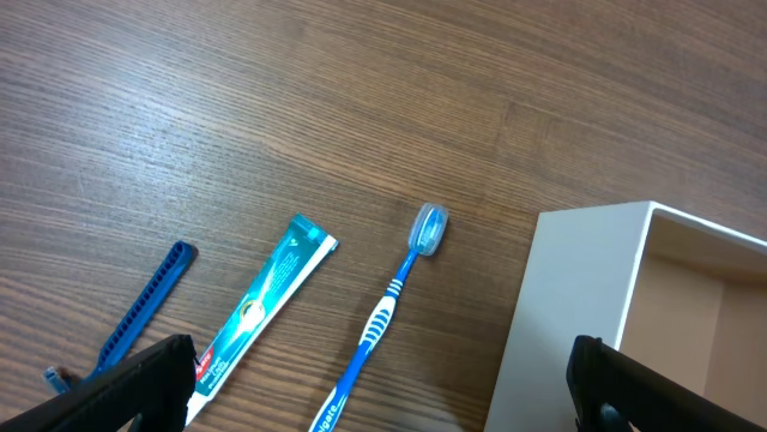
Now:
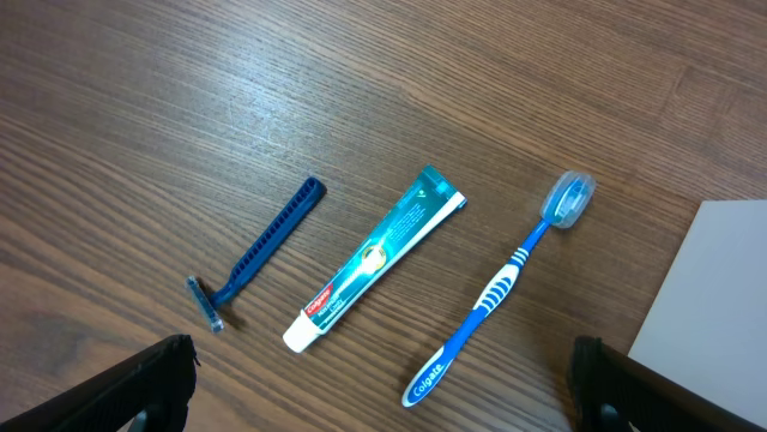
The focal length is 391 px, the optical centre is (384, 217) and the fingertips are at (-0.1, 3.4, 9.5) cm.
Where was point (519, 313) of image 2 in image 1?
[403, 340]
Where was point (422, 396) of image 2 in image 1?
out of view
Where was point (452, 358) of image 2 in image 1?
[346, 396]
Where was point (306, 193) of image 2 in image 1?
[174, 258]
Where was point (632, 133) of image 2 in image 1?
[475, 162]
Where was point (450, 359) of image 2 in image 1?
[344, 397]
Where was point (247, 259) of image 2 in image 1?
[116, 337]
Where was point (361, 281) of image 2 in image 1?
[243, 338]
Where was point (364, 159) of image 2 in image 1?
[233, 215]
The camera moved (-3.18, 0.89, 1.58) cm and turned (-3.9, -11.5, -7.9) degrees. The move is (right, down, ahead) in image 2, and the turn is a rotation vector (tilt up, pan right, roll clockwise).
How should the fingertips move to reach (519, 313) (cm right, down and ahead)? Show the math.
Same point in image 1: (403, 340)
Lens distortion: small
With the camera's turn undone = (403, 340) rotated by (3.9, 11.5, 7.9) degrees = (466, 321)
Parallax in x = 466 - 519 = -53 px
Pixels from centre = 466 - 384 = 82 px
Depth = (focal length * move right - pixels from centre * move ahead) / parallax = (391 * (-3.18) - 82 * 1.58) / (-53) = (-1243.38 - 129.56) / (-53) = -1372.94 / (-53) = 25.9 cm
Right of the camera = (x - centre x) * depth / focal length = (519 - 384) * 25.9 / 391 = 8.9 cm
Down from the camera = (y - centre y) * depth / focal length = (313 - 217) * 25.9 / 391 = 6.4 cm
From the fingertips = (right, down, depth) - fingertips = (8.9, 6.4, 25.9) - (-0.1, 3.4, 9.5) = (9.0, 3.0, 16.4) cm
Between the fingers? no
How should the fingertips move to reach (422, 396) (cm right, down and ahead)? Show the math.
Same point in image 1: out of view, so can't triangulate
Depth by eye: about 25.4 cm
Right of the camera = (x - centre x) * depth / focal length = (422 - 384) * 25.4 / 391 = 2.5 cm
Down from the camera = (y - centre y) * depth / focal length = (396 - 217) * 25.4 / 391 = 11.6 cm
From the fingertips = (right, down, depth) - fingertips = (2.5, 11.6, 25.4) - (-0.1, 3.4, 9.5) = (2.6, 8.2, 15.9) cm
Between the fingers? no
